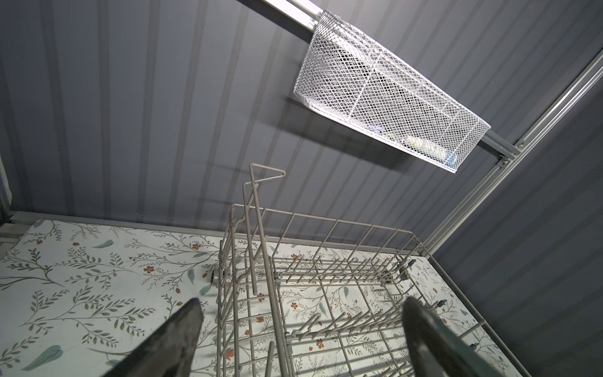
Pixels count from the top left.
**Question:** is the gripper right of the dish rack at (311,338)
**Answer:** No

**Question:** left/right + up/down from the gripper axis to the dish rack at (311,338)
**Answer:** It's 19mm to the right and 338mm down.

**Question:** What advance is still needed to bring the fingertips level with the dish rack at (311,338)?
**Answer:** Close to 178mm.

